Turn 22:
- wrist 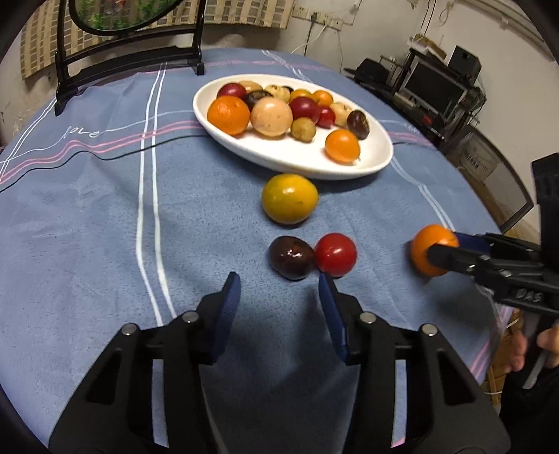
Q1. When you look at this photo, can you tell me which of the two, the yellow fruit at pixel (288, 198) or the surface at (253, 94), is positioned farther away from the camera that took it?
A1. The surface at (253, 94).

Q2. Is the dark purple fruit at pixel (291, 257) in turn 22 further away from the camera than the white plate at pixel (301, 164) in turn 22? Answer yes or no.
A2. No.

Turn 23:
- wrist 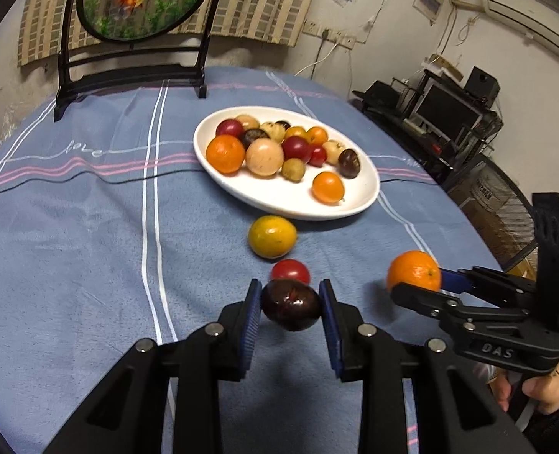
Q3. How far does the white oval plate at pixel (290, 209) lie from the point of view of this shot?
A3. Approximately 21.4 centimeters.

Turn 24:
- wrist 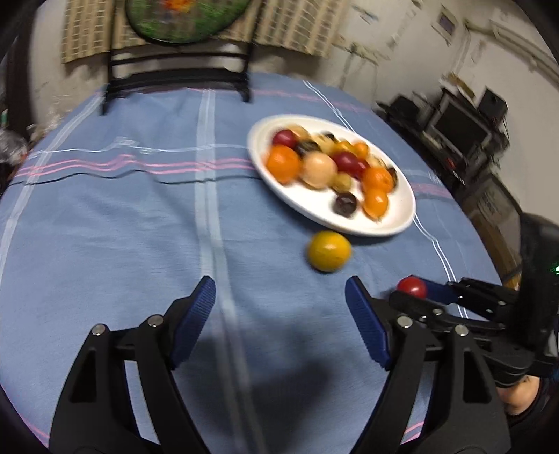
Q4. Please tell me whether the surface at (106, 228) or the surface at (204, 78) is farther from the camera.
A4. The surface at (204, 78).

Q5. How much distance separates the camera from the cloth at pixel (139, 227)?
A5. Approximately 17.3 centimeters.

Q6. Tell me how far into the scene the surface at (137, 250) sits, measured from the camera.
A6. Approximately 16.4 centimeters.

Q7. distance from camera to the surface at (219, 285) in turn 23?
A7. Approximately 18.1 centimeters.

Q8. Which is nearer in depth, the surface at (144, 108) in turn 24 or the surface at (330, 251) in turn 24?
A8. The surface at (330, 251) in turn 24.

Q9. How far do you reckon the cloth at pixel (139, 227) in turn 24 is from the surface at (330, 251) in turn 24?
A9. Approximately 17.9 centimeters.

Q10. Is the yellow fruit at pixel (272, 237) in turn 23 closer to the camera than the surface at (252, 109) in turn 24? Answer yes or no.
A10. Yes.

